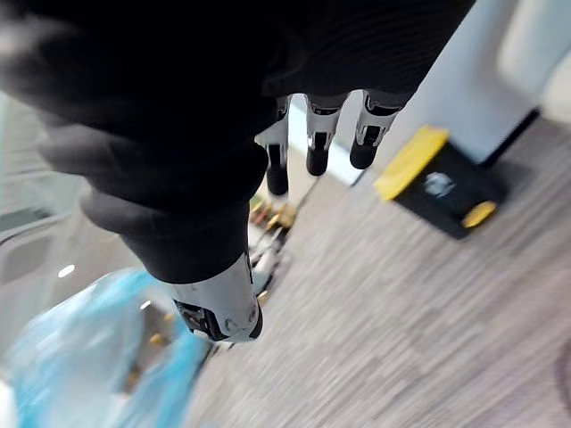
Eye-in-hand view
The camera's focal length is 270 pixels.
which one closer to camera, the spot at 110,178 or the spot at 316,171? Reply in plain English.
Should be the spot at 110,178.

which one closer to camera, the spot at 514,390 or the spot at 217,300? Reply in plain English.
Should be the spot at 217,300.

Guess how far the spot at 211,241 is from the lens. Reply in plain English.
About 7cm from the camera.

i need the depth for the spot at 248,211
Reply in plain English.
The camera is 8cm from the spot at 248,211.

Can you tell how far the spot at 227,305 is from the camera? Reply in plain English.
I'd say 9cm.

